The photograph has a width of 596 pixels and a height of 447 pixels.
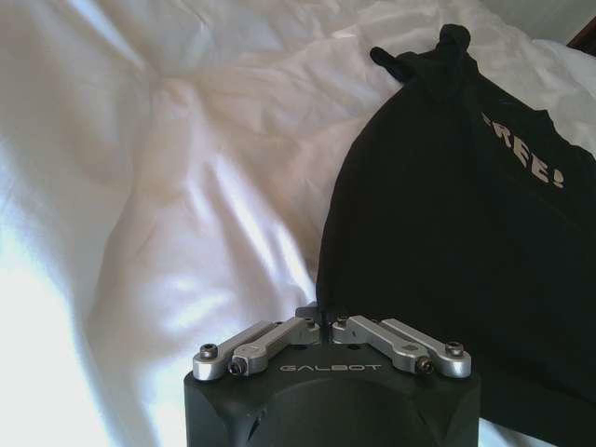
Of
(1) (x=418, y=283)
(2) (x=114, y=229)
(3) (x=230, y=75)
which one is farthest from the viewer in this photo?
(3) (x=230, y=75)

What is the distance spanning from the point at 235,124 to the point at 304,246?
12.1 centimetres

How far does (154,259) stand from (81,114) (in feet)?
0.32

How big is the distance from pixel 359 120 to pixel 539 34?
11.894ft

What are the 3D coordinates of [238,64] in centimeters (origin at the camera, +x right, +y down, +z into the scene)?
(-6.1, -16.5, 37.0)

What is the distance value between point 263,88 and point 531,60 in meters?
1.09

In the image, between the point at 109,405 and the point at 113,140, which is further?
the point at 113,140

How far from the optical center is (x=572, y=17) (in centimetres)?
293.5

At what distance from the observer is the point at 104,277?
0.19 m

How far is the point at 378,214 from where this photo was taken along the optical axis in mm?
325

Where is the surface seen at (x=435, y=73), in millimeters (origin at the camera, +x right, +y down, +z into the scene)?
(176, -201, 474)

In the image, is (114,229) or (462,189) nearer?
(114,229)

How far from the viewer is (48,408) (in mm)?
150

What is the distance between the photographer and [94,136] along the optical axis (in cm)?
21.5

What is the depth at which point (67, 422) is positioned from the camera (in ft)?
0.50

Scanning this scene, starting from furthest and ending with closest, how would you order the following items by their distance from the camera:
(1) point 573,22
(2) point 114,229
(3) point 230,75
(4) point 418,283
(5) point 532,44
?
(1) point 573,22 → (5) point 532,44 → (3) point 230,75 → (4) point 418,283 → (2) point 114,229

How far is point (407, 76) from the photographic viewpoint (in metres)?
0.46

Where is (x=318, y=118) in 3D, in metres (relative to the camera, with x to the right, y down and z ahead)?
(0.018, -0.105, 0.352)

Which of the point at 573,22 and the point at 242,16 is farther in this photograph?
the point at 573,22

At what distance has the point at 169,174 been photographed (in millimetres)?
247

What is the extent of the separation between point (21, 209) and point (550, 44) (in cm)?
186.1

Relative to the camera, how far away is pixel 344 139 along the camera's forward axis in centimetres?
35.0

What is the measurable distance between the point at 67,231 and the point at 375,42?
525mm
